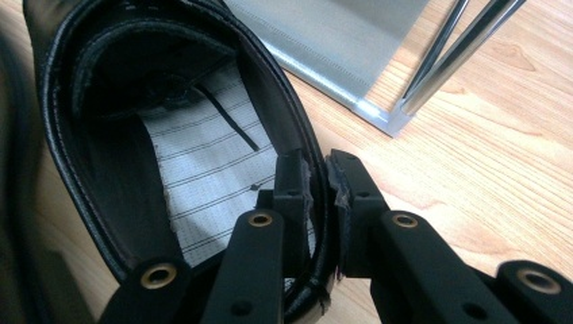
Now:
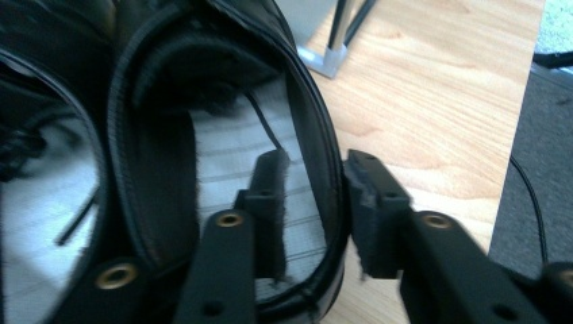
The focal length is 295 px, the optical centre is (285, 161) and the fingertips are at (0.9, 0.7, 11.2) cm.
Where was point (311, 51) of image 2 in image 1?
[375, 106]
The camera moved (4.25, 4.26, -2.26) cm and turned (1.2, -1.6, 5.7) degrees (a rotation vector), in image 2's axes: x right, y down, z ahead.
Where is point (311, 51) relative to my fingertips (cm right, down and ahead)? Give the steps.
Same point in image 1: (375, 106)
Lens distortion: small
With the camera's turn undone = (375, 106) rotated by (-1.2, 1.6, -5.7) degrees = (378, 103)
Disparity in x = 378 − 311 = 67 px
Pixels from centre = 378 − 285 = 93 px
Depth = (focal length × move right − pixels from centre × move ahead) / disparity = (295 × 4.25 − 93 × (-2.26)) / 67 = (1253.75 − (-210.18)) / 67 = 1463.93 / 67 = 21.8 cm
Right of the camera = (x − centre x) × depth / focal length = (311 − 285) × 21.8 / 295 = 1.9 cm
Down from the camera = (y − centre y) × depth / focal length = (51 − 161) × 21.8 / 295 = -8.1 cm
Offset = (right, down, depth) − fingertips = (1.9, -8.1, 21.8) − (0.9, 0.7, 11.2) = (1.0, -8.8, 10.6) cm
Would the fingertips close on that exact spot? no
